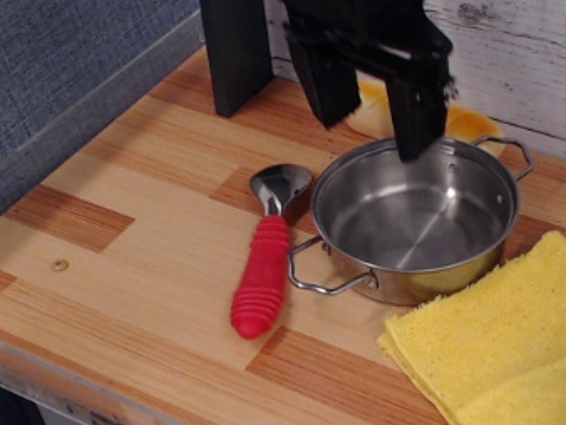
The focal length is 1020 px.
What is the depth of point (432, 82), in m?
0.450
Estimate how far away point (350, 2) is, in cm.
44.1
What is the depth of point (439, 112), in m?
0.483
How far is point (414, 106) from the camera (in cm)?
45.5
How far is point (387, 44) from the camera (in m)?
0.445
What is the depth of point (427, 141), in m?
0.490
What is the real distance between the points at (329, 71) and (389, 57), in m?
0.047
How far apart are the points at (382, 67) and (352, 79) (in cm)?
5.4
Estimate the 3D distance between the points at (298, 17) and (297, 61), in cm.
2.0
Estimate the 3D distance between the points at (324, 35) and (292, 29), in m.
0.016
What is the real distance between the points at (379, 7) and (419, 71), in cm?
3.3
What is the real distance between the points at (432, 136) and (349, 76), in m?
0.058
